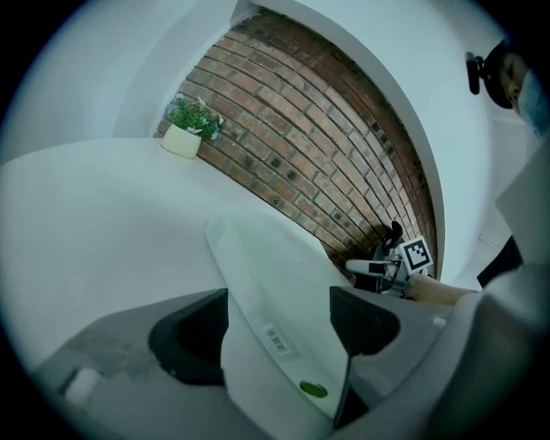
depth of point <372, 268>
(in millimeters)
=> It's roughly 210 mm from the lens.
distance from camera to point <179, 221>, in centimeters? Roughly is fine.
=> 18 cm from the camera.
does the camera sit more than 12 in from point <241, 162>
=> Yes.
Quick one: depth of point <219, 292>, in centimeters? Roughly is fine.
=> Depth: 7 cm.
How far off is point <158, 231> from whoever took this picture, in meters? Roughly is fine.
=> Point <158, 231> sits about 0.14 m away.
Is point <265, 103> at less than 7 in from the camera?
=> No.
